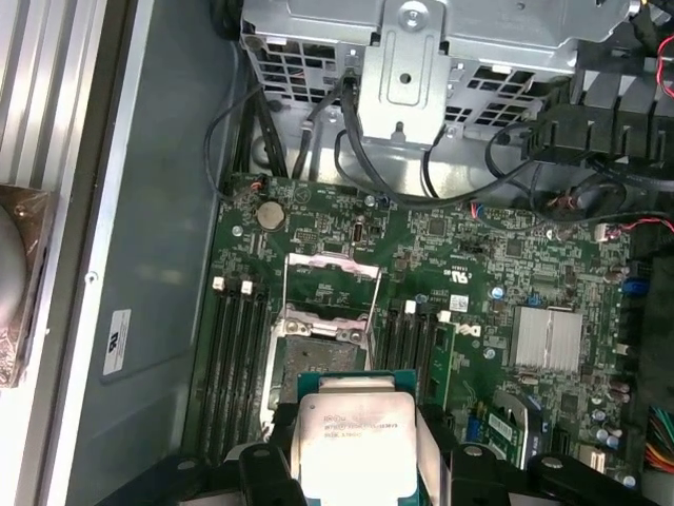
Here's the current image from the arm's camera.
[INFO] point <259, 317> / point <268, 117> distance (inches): 6.0
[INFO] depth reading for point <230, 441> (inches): 11.7
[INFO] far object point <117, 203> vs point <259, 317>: point <259, 317>
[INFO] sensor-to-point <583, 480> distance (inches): 3.8
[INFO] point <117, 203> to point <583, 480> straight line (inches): 6.9
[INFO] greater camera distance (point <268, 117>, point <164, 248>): point <268, 117>
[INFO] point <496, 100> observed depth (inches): 11.0
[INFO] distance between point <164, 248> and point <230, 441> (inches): 6.0
